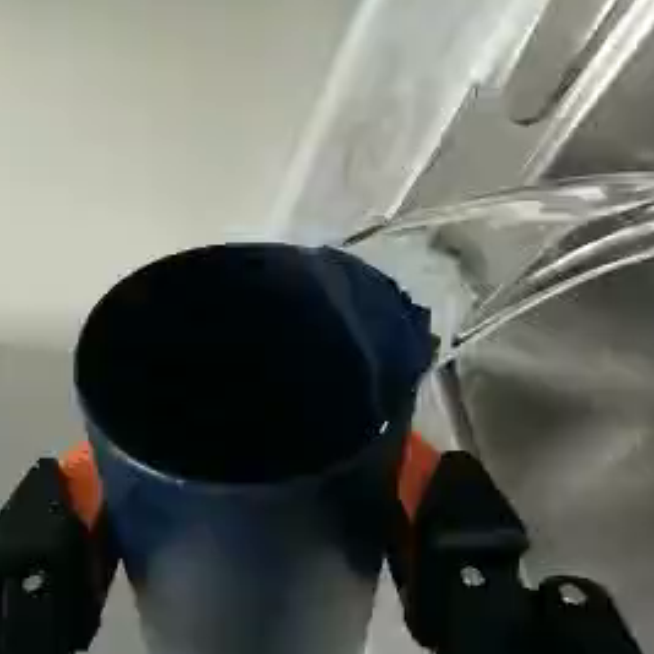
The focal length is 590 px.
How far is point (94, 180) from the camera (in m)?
0.512
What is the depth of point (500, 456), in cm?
36.2
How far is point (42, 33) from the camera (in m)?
0.422
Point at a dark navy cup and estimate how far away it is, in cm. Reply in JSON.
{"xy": [251, 375], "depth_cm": 18.5}
